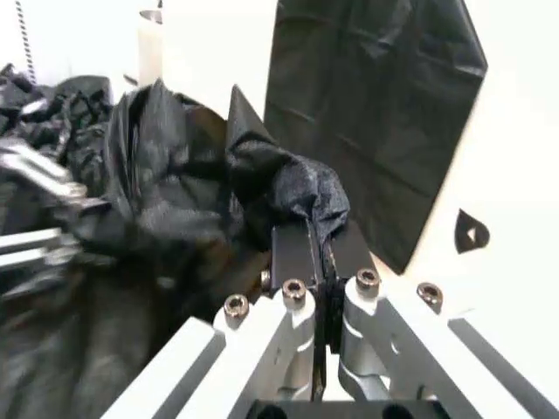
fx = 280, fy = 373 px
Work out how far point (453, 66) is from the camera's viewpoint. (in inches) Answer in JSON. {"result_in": 14.1}
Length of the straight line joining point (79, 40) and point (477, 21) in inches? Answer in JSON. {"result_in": 52.1}
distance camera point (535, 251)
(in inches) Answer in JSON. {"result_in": 14.5}
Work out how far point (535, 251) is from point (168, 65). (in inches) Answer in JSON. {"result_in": 31.7}
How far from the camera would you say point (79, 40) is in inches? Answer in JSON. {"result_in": 43.8}
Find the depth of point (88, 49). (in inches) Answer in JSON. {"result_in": 45.1}
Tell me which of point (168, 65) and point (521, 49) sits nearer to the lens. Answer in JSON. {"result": "point (521, 49)"}
